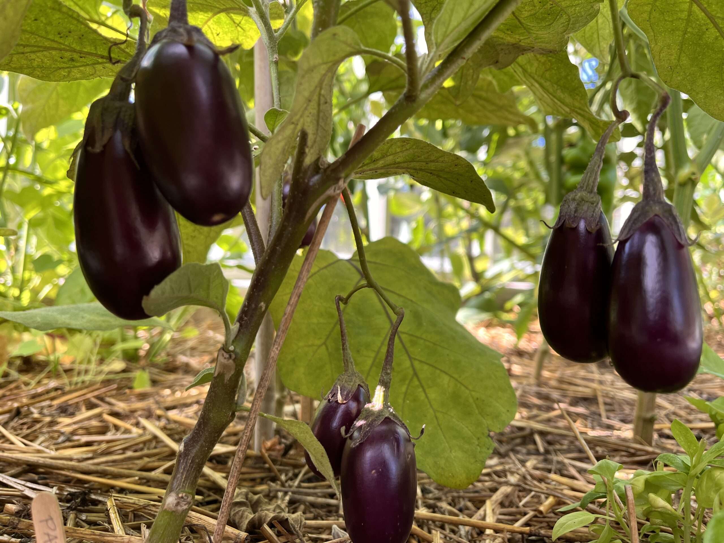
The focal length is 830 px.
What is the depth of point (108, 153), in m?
0.462
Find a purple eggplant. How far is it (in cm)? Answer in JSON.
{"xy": [120, 202], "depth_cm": 46.0}
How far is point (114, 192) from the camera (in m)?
0.460
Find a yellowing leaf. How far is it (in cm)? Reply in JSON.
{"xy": [310, 103], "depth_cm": 48.7}
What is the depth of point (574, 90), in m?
0.703
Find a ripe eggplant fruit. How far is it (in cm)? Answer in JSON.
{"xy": [654, 292], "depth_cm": 54.6}
